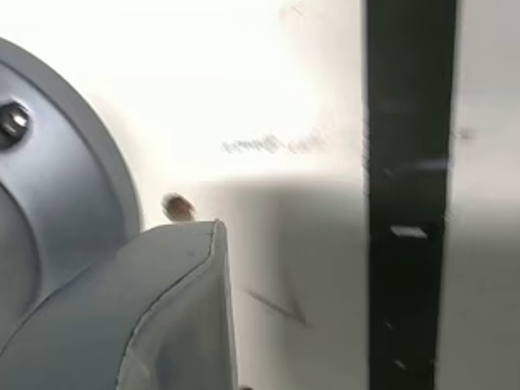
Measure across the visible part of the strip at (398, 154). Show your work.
Actual size ≈ 1.9 cm
Opposite edges: (367, 154), (449, 154)
Size in the image = 449 - 367 = 82 px
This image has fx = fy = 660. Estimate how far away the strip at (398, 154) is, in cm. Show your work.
Depth = focal length × actual size / size in the image = 660 × 1.9 / 82 = 15.3 cm
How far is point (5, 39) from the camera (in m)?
0.170
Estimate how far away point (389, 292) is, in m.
0.182
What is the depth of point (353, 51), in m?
0.149
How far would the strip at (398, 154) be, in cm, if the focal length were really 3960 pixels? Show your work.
Depth = focal length × actual size / size in the image = 3960 × 1.9 / 82 = 91.8 cm
